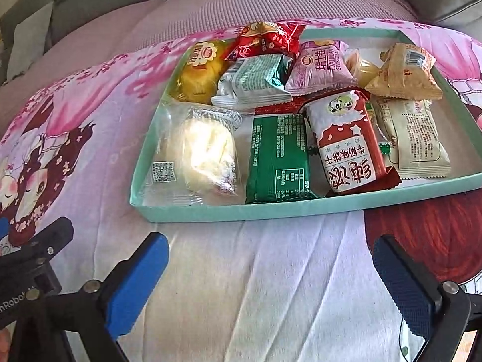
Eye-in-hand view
**What gripper opening do I need for the green pack seen at 278,167 in centimetres? No need to be exact. Leave out the unit.**
4

**How far does the camera sit from the green pack seen at 278,167 in centimetres? No need to be exact. Leave out the unit.**
16

**Please compute the straight-line distance between the green pack seen at 278,167 and the pink pack seen at 318,68. Answer in centimetres. No need to be exact. Leave out the unit.**
11

**depth of the pink pack seen at 318,68
Answer in centimetres. No need to be exact. Leave out the unit.**
21

